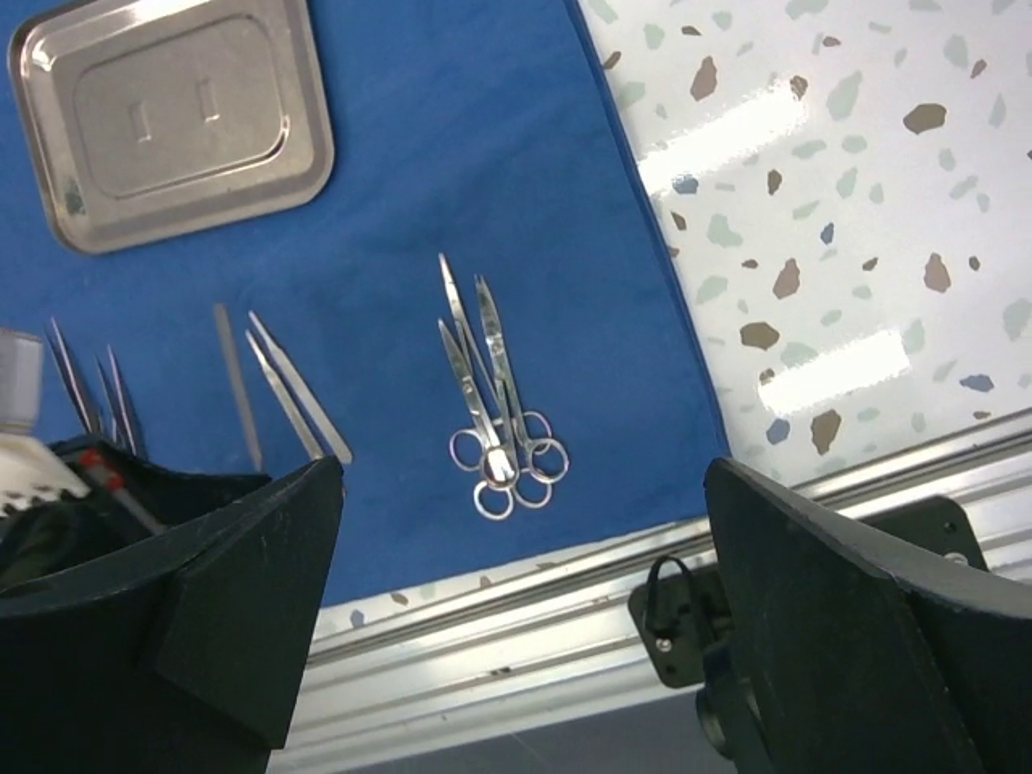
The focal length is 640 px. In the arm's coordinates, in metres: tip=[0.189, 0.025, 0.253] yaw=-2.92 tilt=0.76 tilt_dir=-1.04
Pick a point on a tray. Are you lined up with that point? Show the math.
Tray: pixel (171, 112)
Where the gripper would land if it went straight down: (640, 364)
Offset right in the picture ≈ -0.321 m
Offset up in the picture ≈ 0.165 m
Picture right, in the arm's axes = (cos(yaw), sin(yaw)) = (cos(-2.92), sin(-2.92)) = (-0.976, -0.220)
Picture up, in the arm's axes = (-sin(yaw), cos(yaw)) = (0.220, -0.976)
Move = offset right × picture right + offset up × picture up = -0.321 × (-0.976, -0.220) + 0.165 × (0.220, -0.976) = (0.350, -0.090) m
Goal = tip + move = (0.189, 0.025) + (0.350, -0.090) = (0.539, -0.065) m
Length of the move = √(0.350² + (-0.090)²) = 0.361 m
Lined up (within 0.02 m)? 0.361 ≥ 0.02, so no
